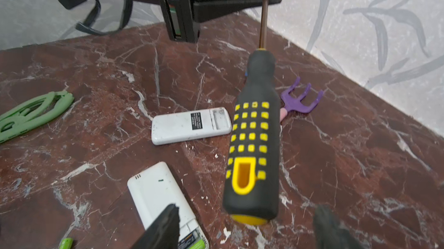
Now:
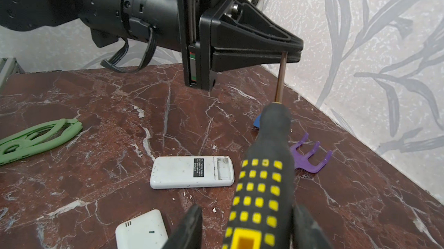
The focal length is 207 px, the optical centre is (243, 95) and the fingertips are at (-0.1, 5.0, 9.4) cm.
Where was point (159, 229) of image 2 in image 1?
[167, 177]
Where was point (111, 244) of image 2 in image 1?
[125, 195]
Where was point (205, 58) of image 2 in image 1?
[185, 9]
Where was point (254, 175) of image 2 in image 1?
[246, 116]
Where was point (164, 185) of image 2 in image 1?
[165, 140]
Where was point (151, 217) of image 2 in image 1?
[158, 168]
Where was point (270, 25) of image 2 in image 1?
out of view
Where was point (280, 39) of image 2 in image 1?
out of view
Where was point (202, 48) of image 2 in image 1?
out of view
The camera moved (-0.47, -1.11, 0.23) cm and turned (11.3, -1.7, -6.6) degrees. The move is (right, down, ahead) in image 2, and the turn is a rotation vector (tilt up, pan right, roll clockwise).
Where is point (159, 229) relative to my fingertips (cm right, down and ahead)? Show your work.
Same point in image 1: (167, 177)
Lens distortion: small, but non-square pixels can throw off triangulation
Depth by eye: about 26.4 cm
Right of the camera: about -10.8 cm
Down from the camera: about 16.0 cm
Offset = (right, down, depth) - fingertips = (-10.8, 16.0, 26.4) - (-0.1, 5.0, 9.4) = (-10.7, 11.0, 17.0) cm
Between the fingers? no
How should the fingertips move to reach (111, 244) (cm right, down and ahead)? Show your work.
Same point in image 1: (125, 195)
Lens distortion: small, but non-square pixels can throw off triangulation
Depth by eye: about 25.7 cm
Right of the camera: about -16.5 cm
Down from the camera: about 17.3 cm
Offset = (right, down, depth) - fingertips = (-16.5, 17.3, 25.7) - (-0.1, 5.0, 9.4) = (-16.4, 12.3, 16.3) cm
Between the fingers? no
